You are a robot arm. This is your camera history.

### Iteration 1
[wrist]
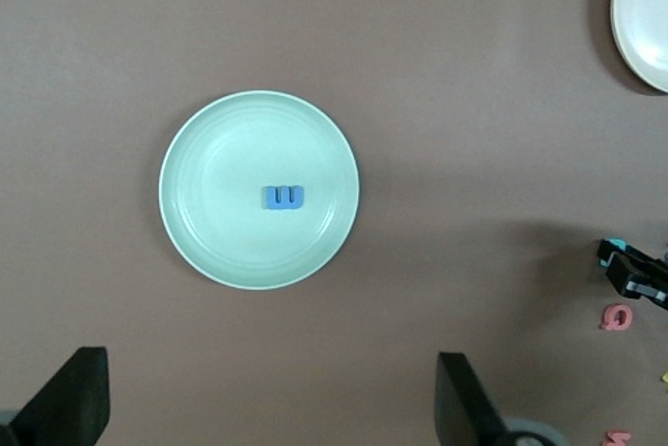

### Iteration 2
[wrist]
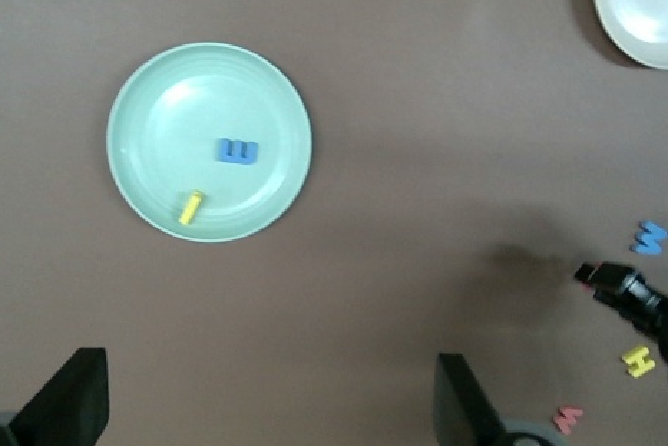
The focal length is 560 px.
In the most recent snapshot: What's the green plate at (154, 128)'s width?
Maybe 0.202 m.
